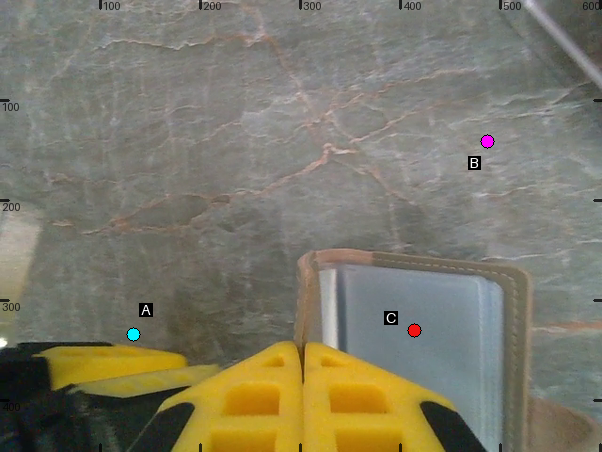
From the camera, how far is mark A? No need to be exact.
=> 20 centimeters.
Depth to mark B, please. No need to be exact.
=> 15 centimeters.
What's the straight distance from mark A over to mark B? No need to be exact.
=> 20 centimeters.
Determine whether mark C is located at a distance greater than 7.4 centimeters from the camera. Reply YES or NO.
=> YES.
